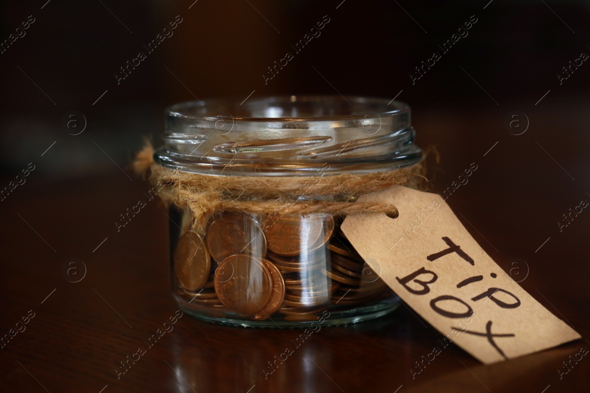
**Question:** So how long's the pile of coin inside jar near (273, 267)?
**Answer:** 6.5 cm.

**Question:** ok so the coin near (299, 262) or the frayed twine near (272, 191), which is the big one
**Answer:** The frayed twine.

**Question:** How far into the scene is the copper coin near (275, 294), counting from the camera?
**Answer:** 28.3 cm.

**Question:** Could you tell me whether the glass jar near (279, 239) would fit into a gap 20 cm wide?
**Answer:** Yes.

